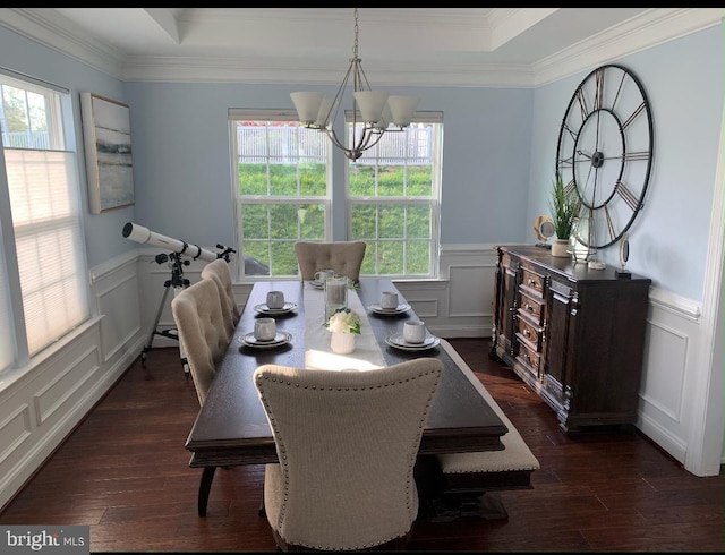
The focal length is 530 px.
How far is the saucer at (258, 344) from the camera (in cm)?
238.8
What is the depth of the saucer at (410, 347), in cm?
237.1
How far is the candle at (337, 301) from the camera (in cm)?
268.9
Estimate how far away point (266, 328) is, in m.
2.395
